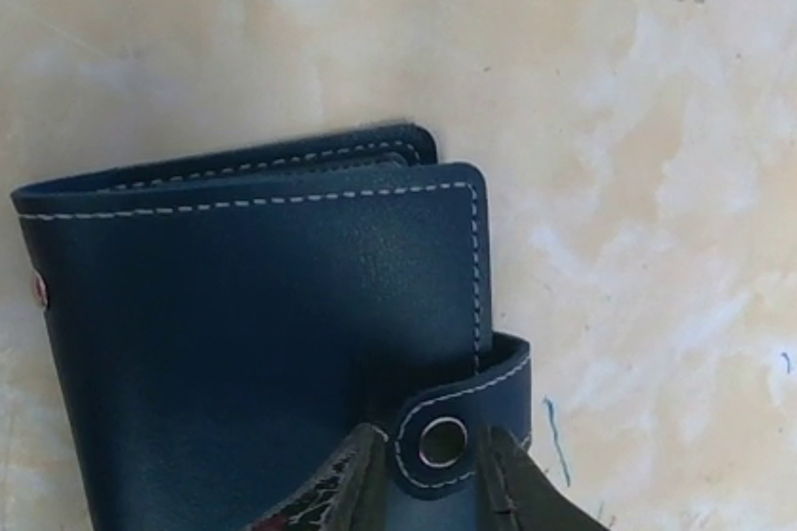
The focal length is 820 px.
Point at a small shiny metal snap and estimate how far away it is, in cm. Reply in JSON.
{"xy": [444, 439], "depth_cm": 15.8}
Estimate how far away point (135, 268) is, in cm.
13.3
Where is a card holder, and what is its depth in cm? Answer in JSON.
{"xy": [266, 277], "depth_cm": 14.1}
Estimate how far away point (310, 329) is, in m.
0.15
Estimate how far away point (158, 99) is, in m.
0.14
